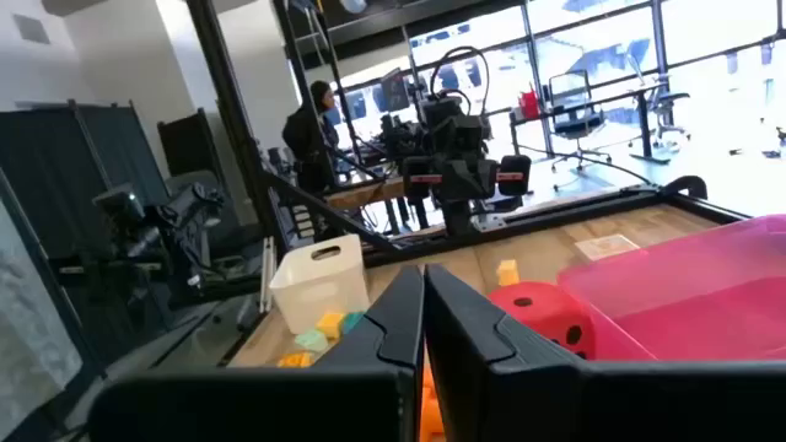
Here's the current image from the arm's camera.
What's the distance to the red die from the camera position?
Answer:
Approx. 352 millimeters
Which way in the onboard image, up or down, gets the tool pointing at the red die?
Answer:
Down
Which way must you shift to be aligned with the red die: left or right?
Answer:
Right
